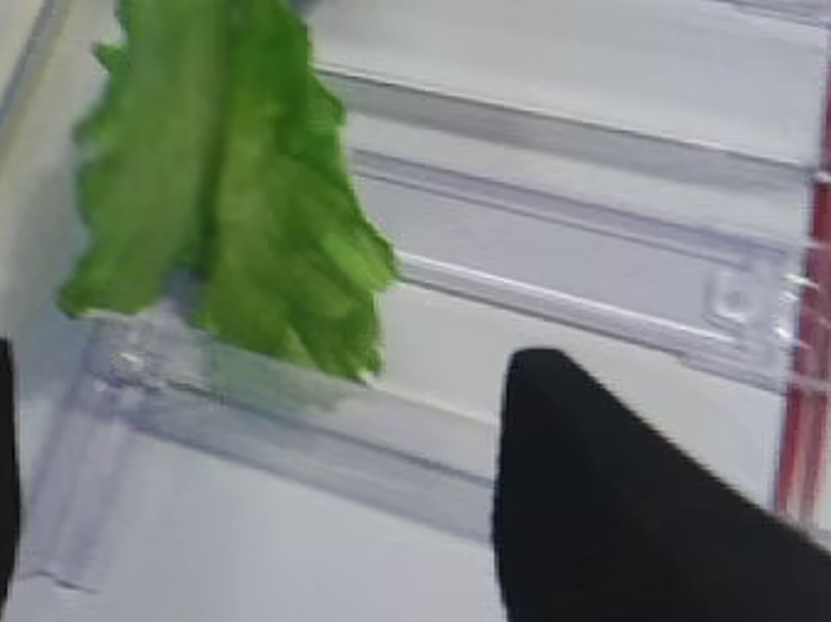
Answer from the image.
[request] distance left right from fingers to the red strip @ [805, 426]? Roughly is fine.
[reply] Right by 5 inches.
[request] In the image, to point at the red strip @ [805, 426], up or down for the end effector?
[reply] Down.
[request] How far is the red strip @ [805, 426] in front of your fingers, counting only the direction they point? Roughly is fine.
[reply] 6 inches.
